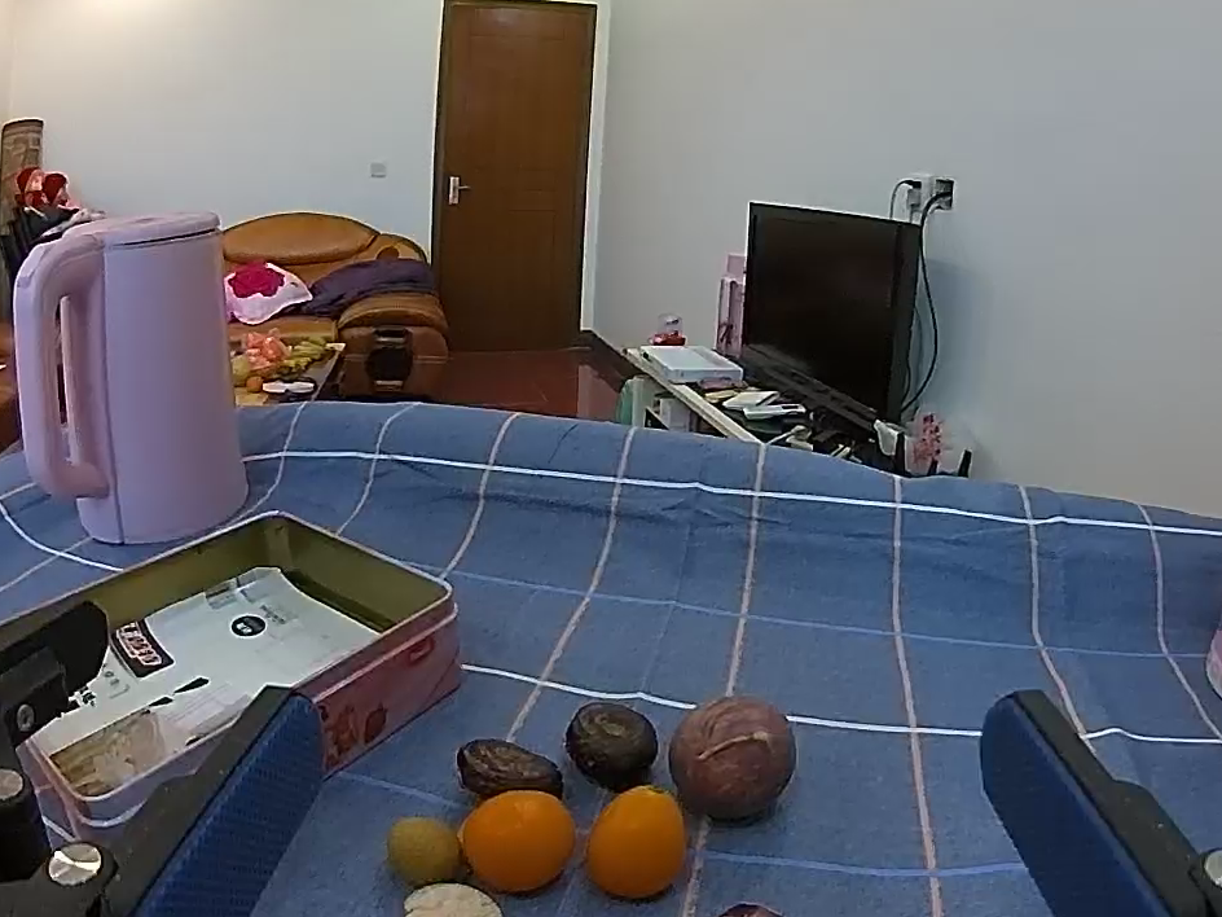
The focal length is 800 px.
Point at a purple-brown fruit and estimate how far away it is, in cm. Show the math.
Location: (730, 757)
Edges: (669, 758), (795, 758)
Size in pixels = 795 - 669 = 126 px
Actual size ≈ 4.7 cm
Distance = focal length × actual size / size in pixels = 800 × 4.7 / 126 = 29.8 cm
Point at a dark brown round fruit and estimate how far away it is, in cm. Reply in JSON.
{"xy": [609, 738], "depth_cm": 30.6}
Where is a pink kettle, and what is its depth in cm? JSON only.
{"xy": [119, 306], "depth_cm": 41.7}
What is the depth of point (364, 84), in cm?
379.6
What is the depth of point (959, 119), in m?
1.572
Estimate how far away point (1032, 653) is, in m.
0.408
